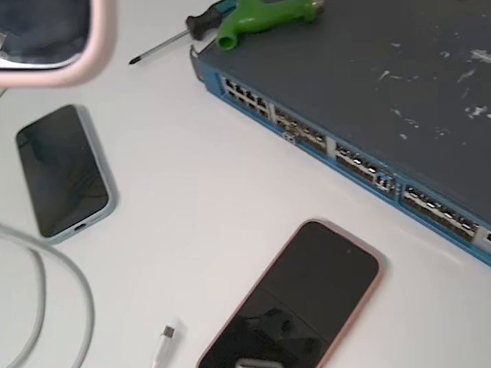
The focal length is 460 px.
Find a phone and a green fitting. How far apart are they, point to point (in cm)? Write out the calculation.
Phone: at (296, 311), depth ≈ 34.1 cm
Green fitting: at (256, 15), depth ≈ 43.6 cm
Offset in the image plane ≈ 24.2 cm
Depth offset = 43.6 - 34.1 = 9.5 cm
Total distance = √(offset in the image plane² + depth offset²) = √(24.2² + 9.5²) = 26.0 cm
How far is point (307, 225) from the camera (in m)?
0.374
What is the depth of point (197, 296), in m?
0.371
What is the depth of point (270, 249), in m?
0.380
